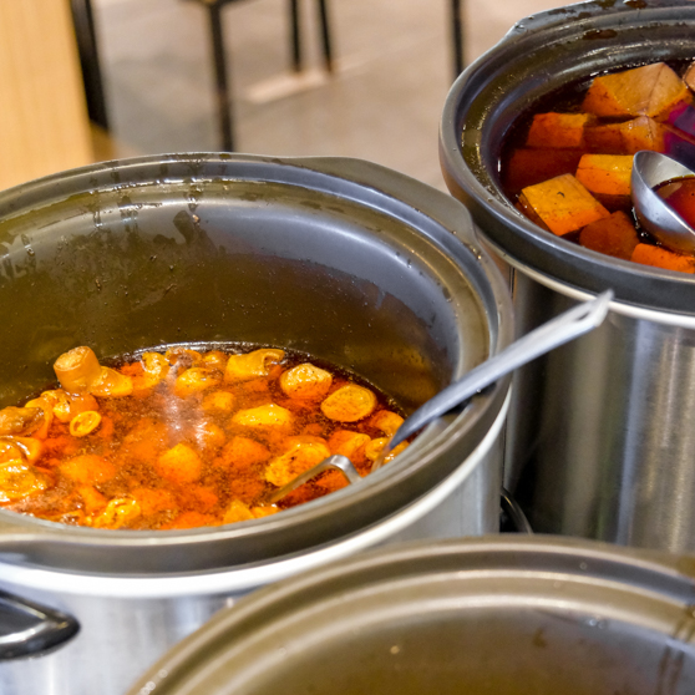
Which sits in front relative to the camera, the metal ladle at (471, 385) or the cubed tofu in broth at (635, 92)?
the metal ladle
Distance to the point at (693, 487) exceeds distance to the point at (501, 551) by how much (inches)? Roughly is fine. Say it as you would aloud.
eight inches
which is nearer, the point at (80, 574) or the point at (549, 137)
the point at (80, 574)
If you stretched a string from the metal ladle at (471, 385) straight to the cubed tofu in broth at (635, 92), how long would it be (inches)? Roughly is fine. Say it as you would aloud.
thirteen inches
